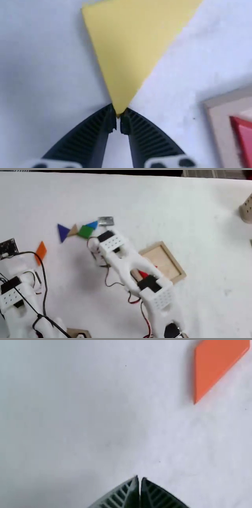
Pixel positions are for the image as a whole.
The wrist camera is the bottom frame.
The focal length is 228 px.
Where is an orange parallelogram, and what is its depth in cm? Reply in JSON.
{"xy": [221, 360], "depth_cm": 14.2}
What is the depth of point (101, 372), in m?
0.157
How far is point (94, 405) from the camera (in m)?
0.158
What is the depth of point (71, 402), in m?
0.159
